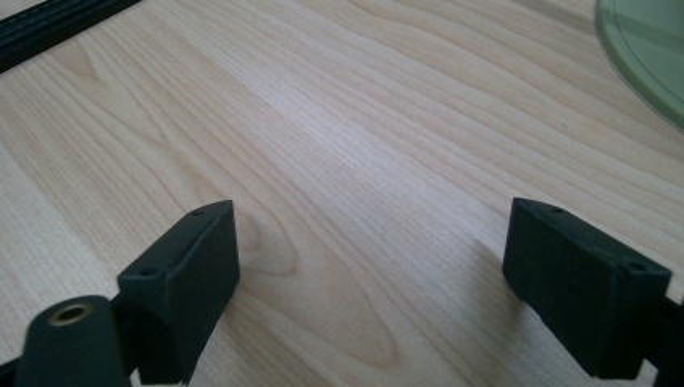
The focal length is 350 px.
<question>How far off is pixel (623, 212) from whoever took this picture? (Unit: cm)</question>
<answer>11.1 centimeters.</answer>
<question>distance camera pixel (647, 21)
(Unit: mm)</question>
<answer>151 millimeters.</answer>
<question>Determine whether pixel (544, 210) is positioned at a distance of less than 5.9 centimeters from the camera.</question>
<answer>Nope.</answer>
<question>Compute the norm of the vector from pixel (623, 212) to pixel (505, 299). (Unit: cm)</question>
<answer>5.2 centimeters.</answer>
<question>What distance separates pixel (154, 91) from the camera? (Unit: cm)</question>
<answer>13.6 centimeters.</answer>
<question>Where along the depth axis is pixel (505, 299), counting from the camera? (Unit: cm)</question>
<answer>9.8 centimeters.</answer>
